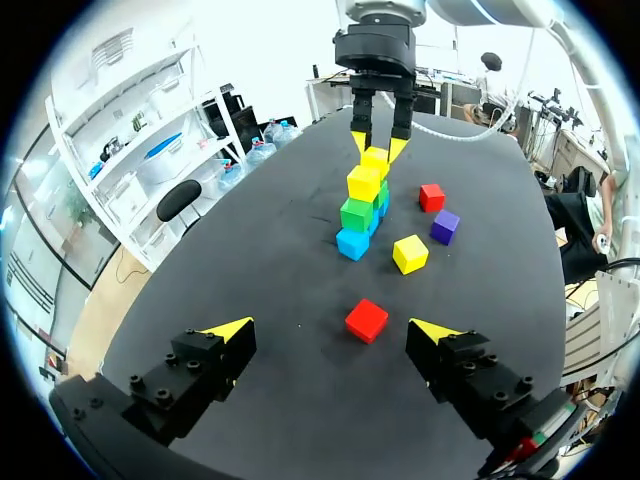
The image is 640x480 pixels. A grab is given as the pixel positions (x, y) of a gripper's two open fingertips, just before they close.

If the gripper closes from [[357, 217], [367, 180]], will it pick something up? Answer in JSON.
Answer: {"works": false, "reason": "finger_hits_object"}

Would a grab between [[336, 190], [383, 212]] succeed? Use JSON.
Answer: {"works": true}

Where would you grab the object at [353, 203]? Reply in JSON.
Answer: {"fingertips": [[339, 188], [392, 202]]}

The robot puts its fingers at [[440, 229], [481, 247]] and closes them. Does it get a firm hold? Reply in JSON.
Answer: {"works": false, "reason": "finger_hits_object"}

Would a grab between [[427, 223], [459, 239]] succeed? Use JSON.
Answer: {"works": true}

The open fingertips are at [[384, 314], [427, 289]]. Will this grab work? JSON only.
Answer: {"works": false, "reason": "misses"}

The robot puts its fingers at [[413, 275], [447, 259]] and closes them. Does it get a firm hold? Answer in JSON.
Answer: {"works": false, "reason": "finger_hits_object"}

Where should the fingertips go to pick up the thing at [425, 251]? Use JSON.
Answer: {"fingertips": [[384, 268], [430, 248]]}

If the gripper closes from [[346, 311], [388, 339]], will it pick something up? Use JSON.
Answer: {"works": true}

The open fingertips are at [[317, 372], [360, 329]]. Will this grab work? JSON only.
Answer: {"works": false, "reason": "finger_hits_object"}

